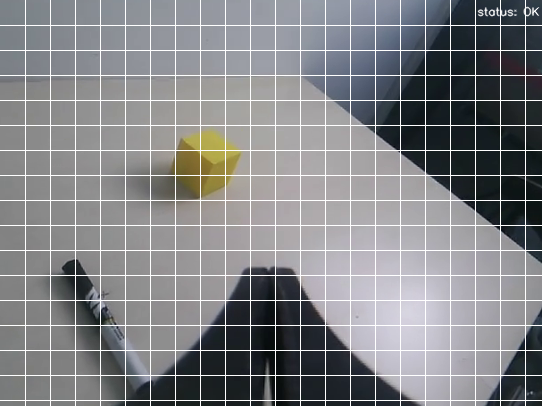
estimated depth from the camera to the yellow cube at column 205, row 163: 0.540m
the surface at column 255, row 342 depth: 0.081m
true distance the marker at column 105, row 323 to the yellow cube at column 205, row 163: 0.225m
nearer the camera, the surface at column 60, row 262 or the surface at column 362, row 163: the surface at column 60, row 262
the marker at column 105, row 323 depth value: 0.387m
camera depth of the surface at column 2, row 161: 0.492m
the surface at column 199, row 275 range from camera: 0.474m
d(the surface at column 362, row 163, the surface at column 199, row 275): 0.447m
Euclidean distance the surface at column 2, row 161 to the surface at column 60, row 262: 0.160m
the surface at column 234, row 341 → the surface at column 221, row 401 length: 0.019m
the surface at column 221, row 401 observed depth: 0.063m
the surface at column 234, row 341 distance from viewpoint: 0.081m
